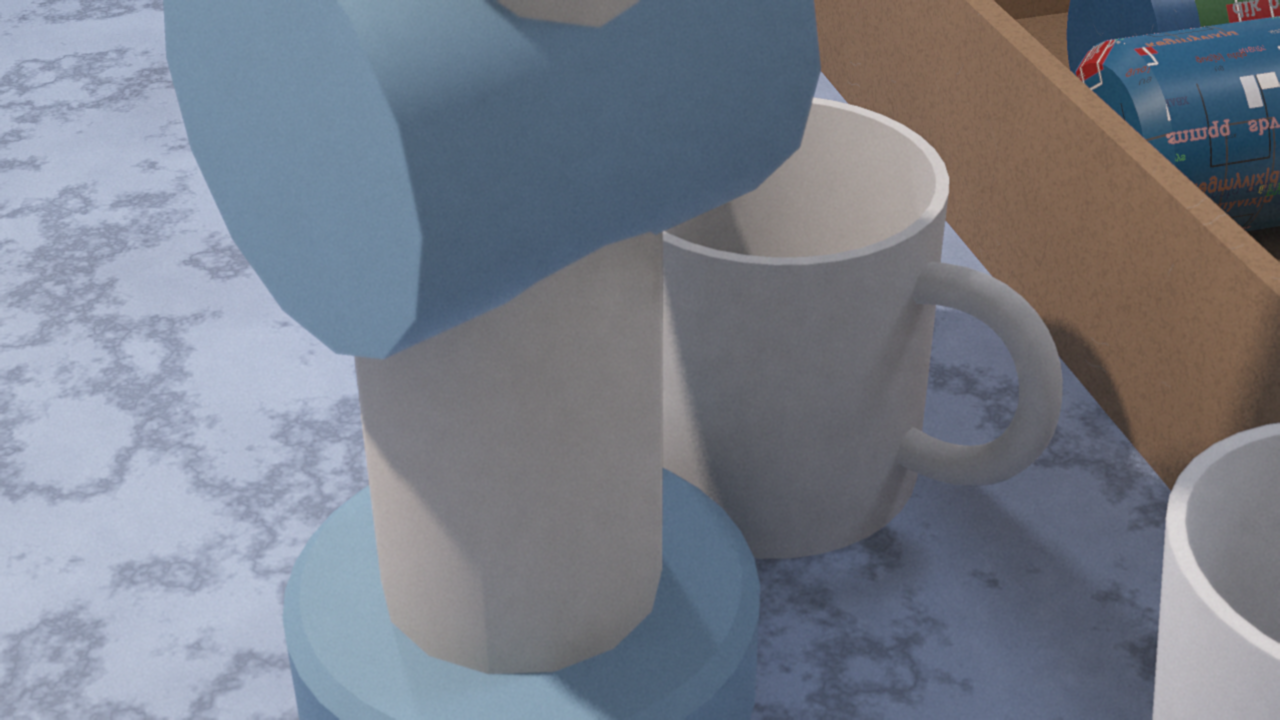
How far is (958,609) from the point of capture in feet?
1.394

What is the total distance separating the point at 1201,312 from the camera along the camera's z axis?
1.416 feet

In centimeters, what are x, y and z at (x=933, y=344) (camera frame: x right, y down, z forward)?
(8.5, -0.4, 51.5)

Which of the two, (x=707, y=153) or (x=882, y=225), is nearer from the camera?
(x=707, y=153)

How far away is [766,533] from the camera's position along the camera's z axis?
435 mm

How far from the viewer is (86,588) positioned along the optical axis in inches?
17.02

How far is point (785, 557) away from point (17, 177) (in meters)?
0.312

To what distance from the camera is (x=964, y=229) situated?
0.558m

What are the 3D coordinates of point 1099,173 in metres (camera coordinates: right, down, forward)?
(0.121, -0.049, 0.469)

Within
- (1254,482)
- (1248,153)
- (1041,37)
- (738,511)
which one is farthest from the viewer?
(1041,37)

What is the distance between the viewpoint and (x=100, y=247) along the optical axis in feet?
1.839

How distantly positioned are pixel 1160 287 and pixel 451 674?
8.20 inches

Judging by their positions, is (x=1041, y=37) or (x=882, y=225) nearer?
(x=882, y=225)

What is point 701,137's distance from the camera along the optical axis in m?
0.300

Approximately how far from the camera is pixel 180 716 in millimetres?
398

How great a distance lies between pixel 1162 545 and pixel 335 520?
0.204 meters

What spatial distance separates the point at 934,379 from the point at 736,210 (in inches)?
3.10
